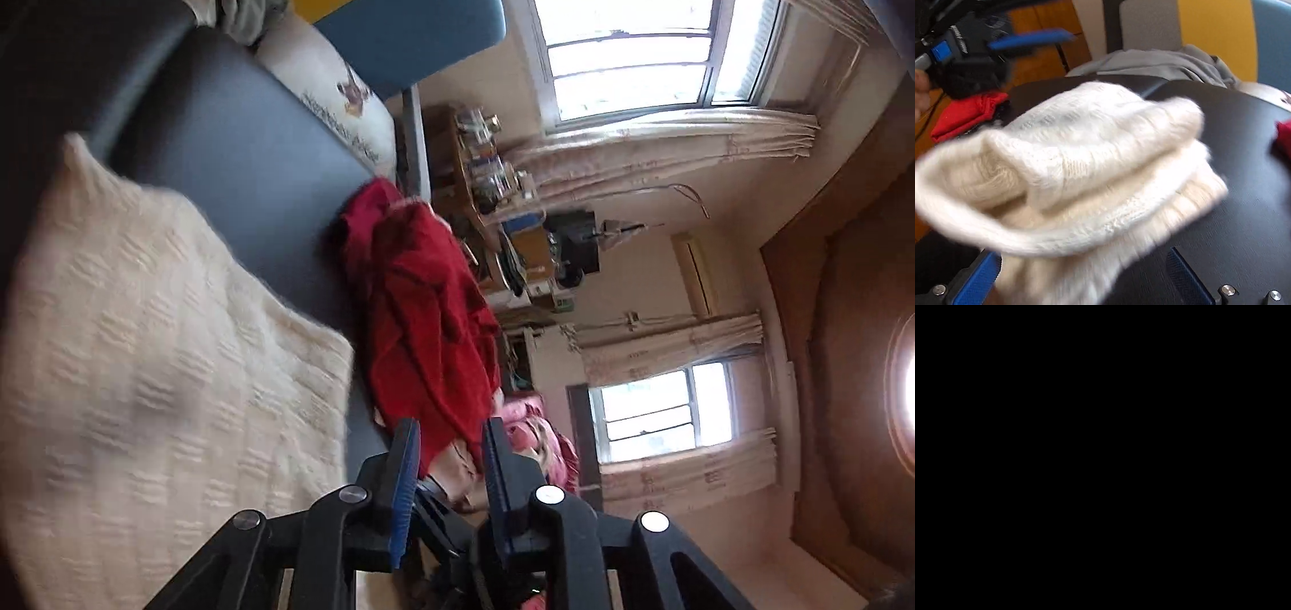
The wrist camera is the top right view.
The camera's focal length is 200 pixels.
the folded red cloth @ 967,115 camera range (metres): 0.536
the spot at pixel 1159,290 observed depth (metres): 0.118
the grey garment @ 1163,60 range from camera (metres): 0.775
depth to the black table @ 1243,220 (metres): 0.145
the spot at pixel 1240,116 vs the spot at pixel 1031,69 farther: spot at pixel 1031,69
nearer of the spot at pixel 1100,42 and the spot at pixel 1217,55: spot at pixel 1217,55
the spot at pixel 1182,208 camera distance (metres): 0.167
